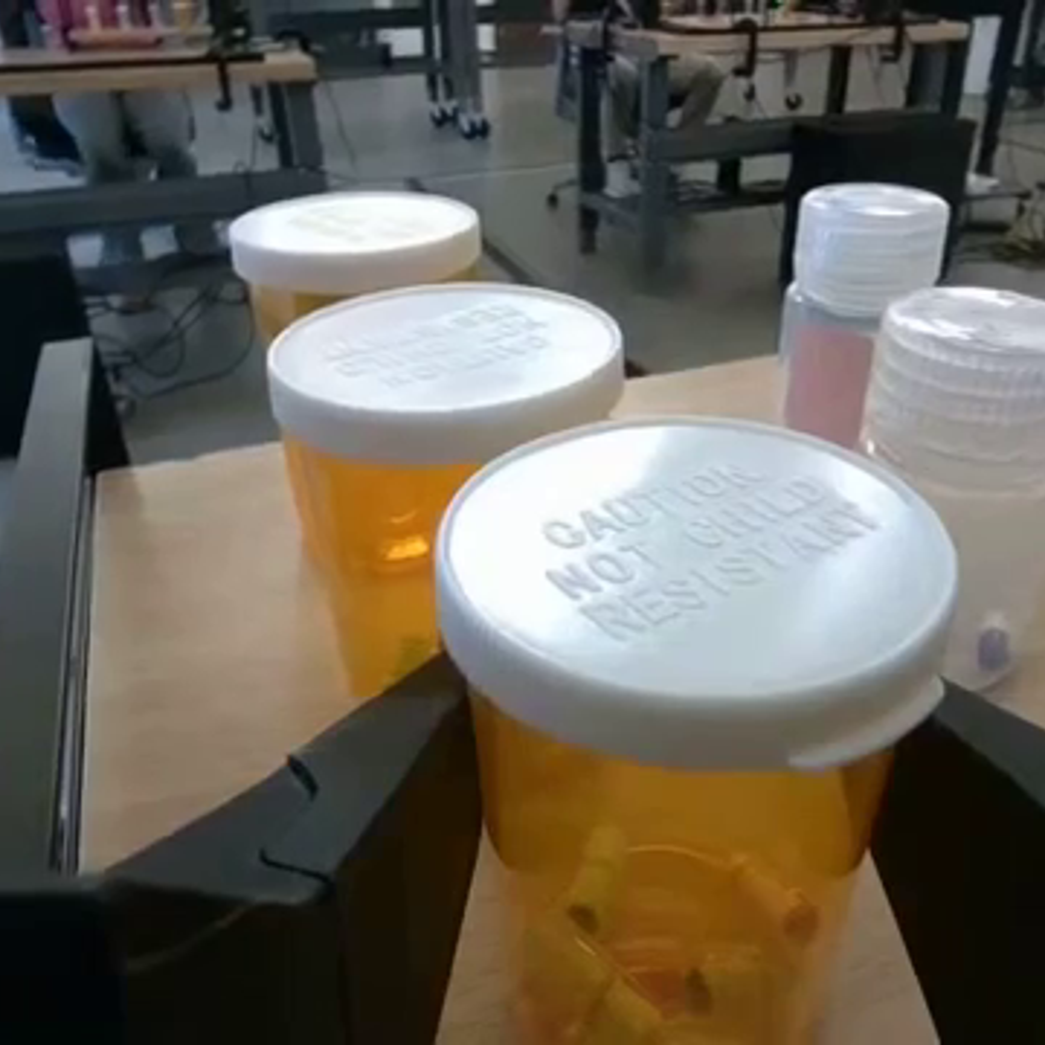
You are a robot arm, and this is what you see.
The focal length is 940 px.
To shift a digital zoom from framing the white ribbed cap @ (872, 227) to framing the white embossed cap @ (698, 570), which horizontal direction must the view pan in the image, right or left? Left
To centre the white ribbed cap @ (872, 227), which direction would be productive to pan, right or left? Right
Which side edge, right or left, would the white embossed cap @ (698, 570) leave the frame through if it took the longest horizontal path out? Left
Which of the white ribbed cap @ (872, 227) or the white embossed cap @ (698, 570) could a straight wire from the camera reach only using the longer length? The white ribbed cap
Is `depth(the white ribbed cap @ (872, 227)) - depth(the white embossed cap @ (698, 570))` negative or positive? Positive
